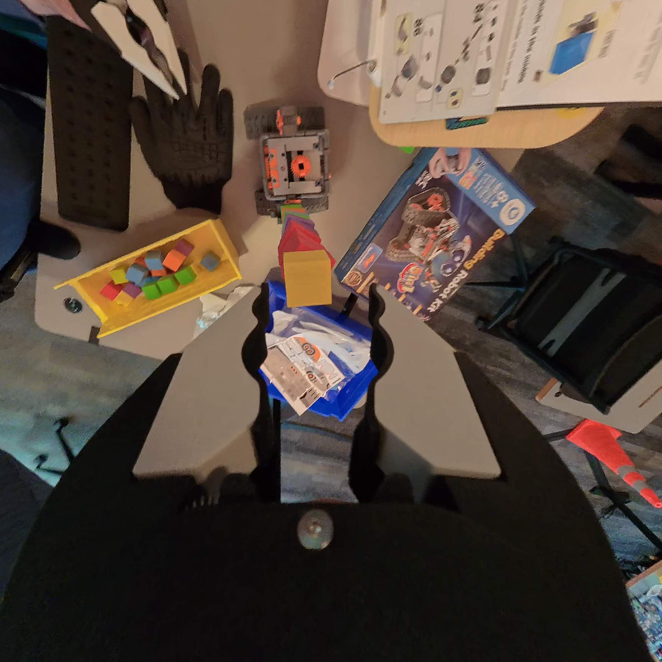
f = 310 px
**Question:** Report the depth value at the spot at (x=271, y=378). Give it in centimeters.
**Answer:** 65 cm.

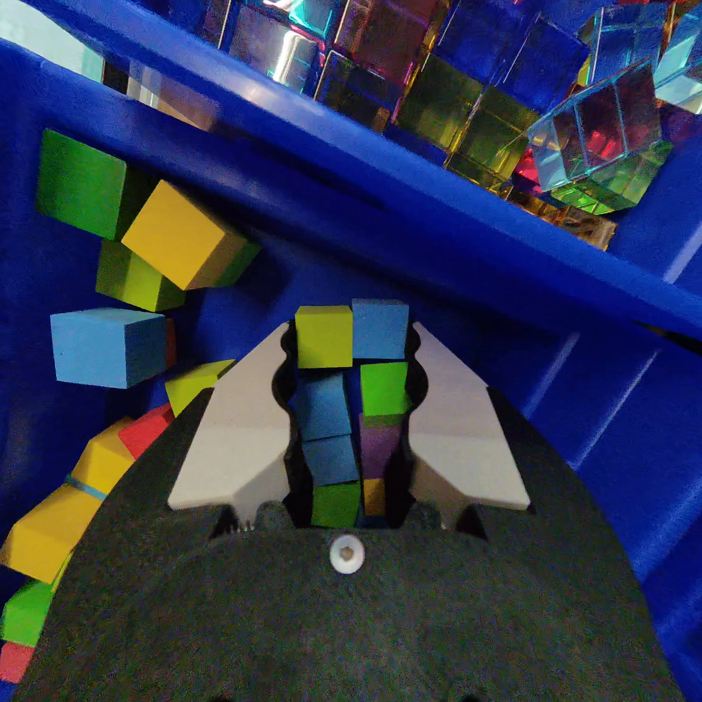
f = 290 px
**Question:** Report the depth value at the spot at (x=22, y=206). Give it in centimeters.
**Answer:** 10 cm.

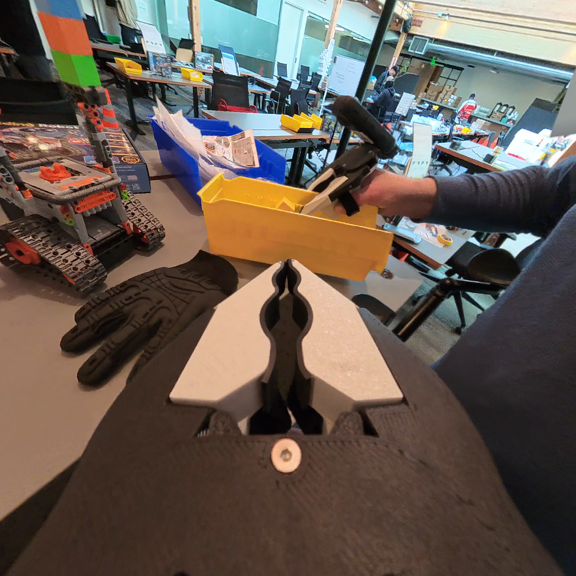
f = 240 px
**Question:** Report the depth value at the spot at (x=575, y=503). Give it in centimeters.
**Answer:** 19 cm.

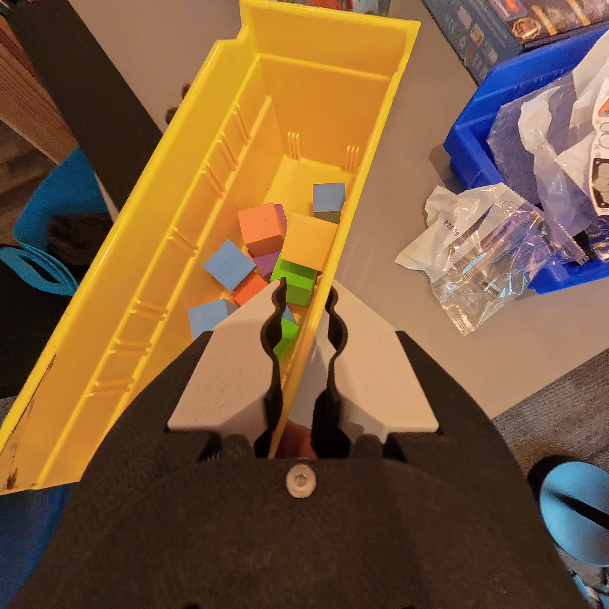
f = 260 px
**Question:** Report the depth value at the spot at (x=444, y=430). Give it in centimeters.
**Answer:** 6 cm.

